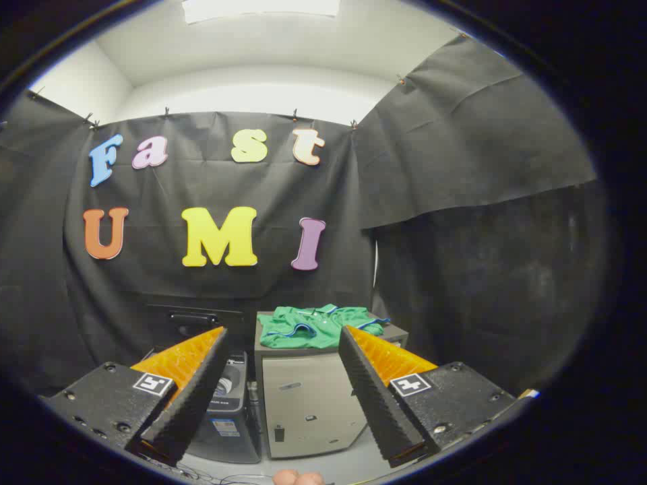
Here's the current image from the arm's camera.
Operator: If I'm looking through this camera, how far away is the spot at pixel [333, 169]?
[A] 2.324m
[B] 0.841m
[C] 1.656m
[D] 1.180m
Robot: D
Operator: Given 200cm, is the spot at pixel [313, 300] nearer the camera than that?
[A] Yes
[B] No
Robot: A
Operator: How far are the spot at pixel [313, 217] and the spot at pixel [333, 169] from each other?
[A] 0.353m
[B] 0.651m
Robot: A
